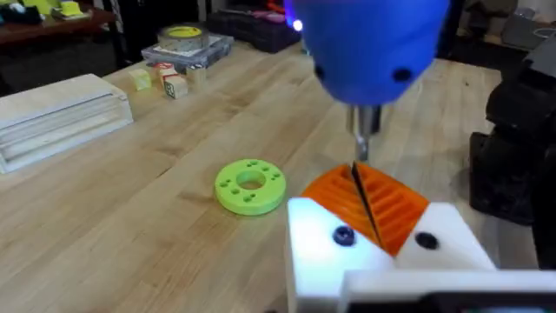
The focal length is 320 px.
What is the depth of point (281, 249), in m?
0.340
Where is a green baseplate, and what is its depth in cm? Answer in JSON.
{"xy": [249, 183], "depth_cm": 41.2}
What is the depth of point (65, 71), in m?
2.603
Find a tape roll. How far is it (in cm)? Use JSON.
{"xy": [182, 38], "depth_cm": 68.3}
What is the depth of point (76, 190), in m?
0.391
